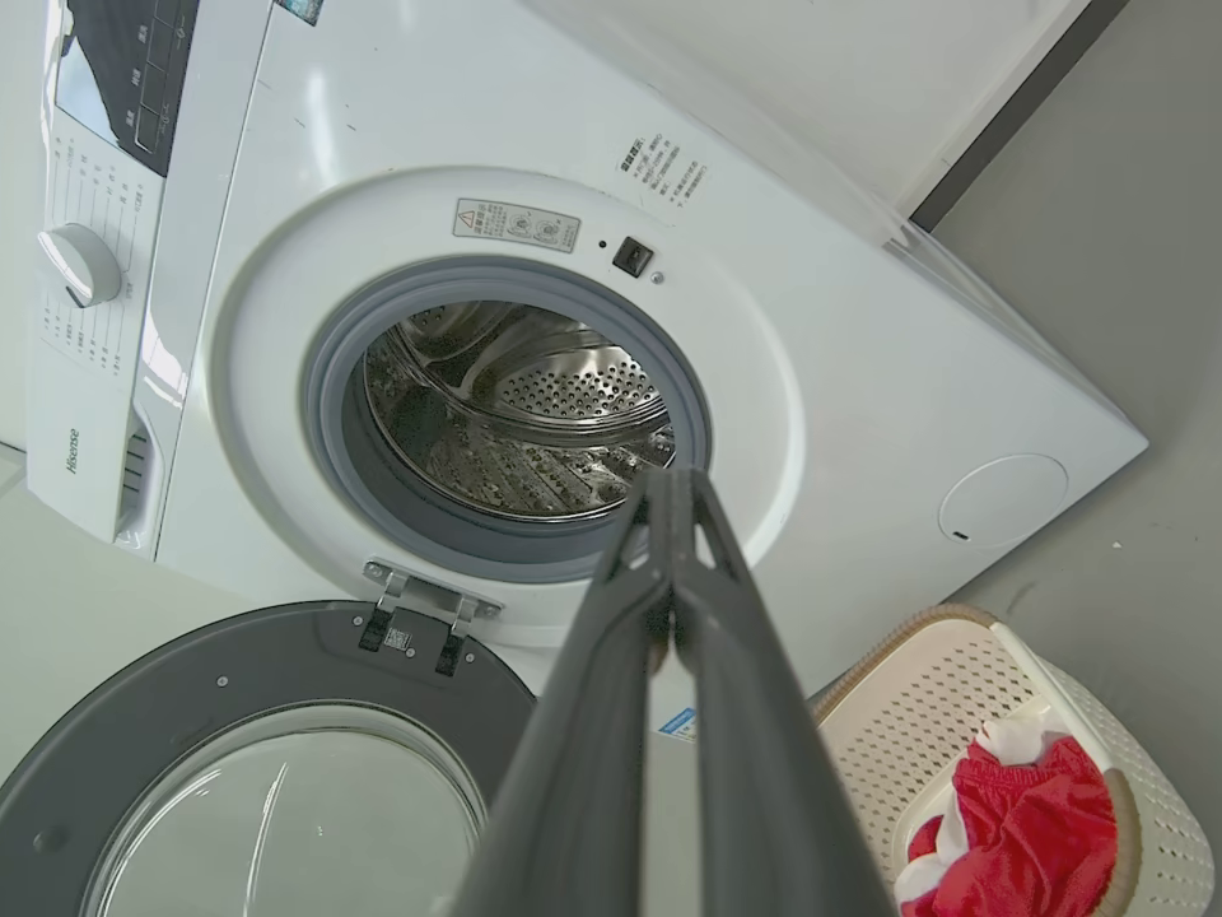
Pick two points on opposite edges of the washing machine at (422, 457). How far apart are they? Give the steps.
Actual span ~ 97.5 cm
Edge pixels: (28, 457), (1133, 457)
Span in the image = 1133 - 28 = 1105 px
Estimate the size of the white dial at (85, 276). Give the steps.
Actual span ~ 5.4 cm
Edge pixels: (69, 224), (94, 305)
Span in the image = sqrt((94 - 69)**2 + (305 - 224)**2) = 85 px
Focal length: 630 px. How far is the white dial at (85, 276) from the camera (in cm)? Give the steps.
Depth = focal length * actual span / span in the image = 630 * 5.4 / 85 = 40.0 cm
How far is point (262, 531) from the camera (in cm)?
58.0
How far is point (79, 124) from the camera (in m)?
0.38
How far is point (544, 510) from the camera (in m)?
0.72
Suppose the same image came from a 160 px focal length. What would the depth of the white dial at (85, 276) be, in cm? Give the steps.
Depth = focal length * actual span / span in the image = 160 * 5.4 / 85 = 10.2 cm
